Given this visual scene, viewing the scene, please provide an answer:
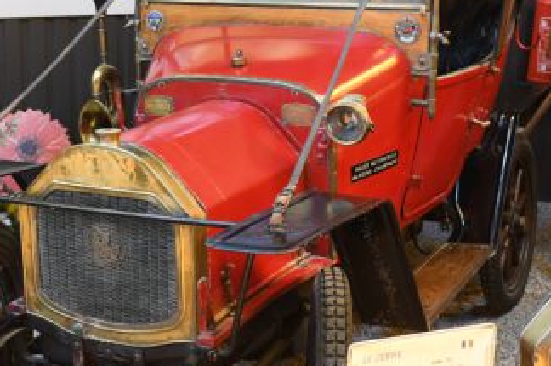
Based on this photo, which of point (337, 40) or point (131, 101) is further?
point (131, 101)

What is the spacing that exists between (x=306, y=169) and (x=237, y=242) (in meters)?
0.86

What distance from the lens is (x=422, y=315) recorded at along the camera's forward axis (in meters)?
3.24

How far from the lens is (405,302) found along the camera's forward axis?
3203 mm

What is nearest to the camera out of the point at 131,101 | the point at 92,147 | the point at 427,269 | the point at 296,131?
the point at 92,147

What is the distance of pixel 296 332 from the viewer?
10.9 ft

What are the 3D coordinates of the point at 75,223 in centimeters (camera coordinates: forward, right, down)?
(282, -55, 11)

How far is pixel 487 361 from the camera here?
2.40 meters

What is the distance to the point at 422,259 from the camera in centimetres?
436

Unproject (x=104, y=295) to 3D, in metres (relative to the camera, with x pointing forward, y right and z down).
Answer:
(2.83, -0.47, 0.31)

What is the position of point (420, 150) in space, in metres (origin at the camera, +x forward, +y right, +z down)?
(3.73, 0.53, -0.12)

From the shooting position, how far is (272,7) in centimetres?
361

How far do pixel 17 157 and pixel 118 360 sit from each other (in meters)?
1.99

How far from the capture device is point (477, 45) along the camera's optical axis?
4.41 meters

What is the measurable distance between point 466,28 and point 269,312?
2.01m

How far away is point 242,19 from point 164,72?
35 centimetres

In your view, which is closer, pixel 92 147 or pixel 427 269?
pixel 92 147

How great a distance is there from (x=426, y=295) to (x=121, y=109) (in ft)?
4.45

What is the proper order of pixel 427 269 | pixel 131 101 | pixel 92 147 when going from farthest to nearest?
pixel 131 101, pixel 427 269, pixel 92 147

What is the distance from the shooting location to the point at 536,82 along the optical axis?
4.71 meters

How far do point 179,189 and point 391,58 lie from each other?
1.09 metres

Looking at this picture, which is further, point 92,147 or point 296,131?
point 296,131

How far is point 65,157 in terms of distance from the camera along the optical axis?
2791mm
